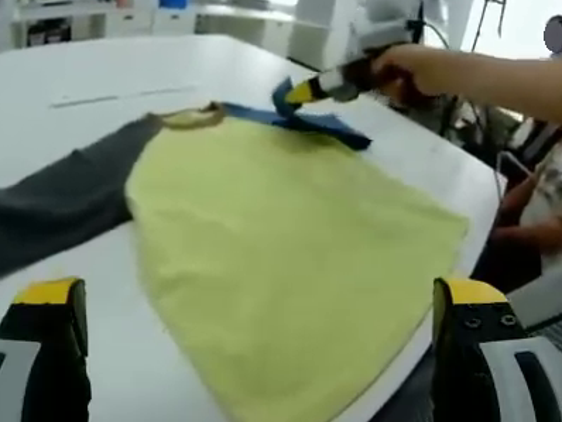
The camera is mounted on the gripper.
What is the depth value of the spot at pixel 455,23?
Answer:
3275 mm or so.
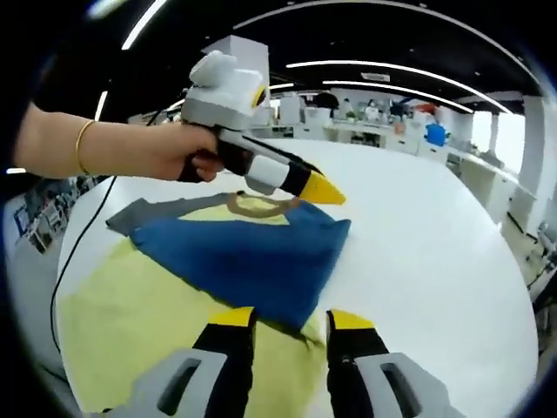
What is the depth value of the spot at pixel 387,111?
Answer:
4511 mm or so.
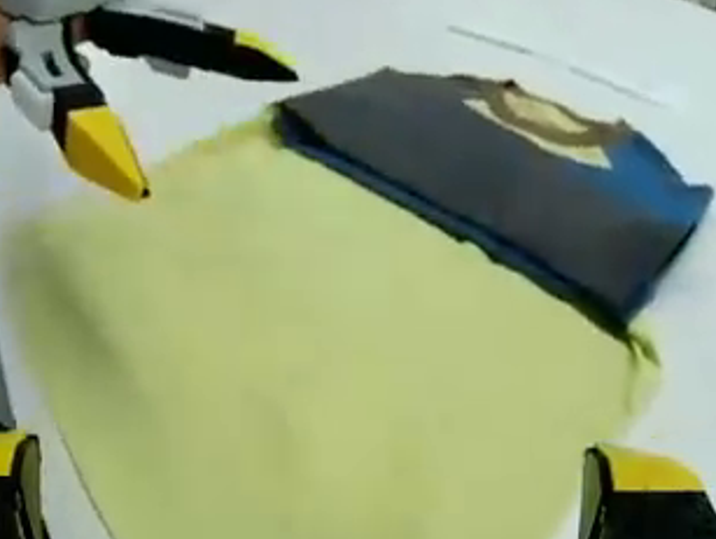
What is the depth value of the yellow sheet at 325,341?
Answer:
243 mm or so.
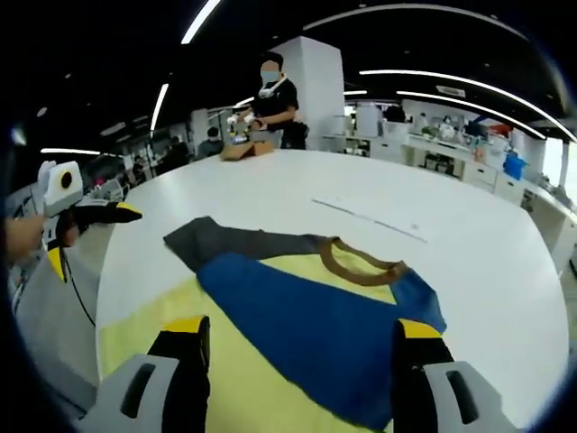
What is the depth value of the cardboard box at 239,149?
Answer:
1149 mm or so.
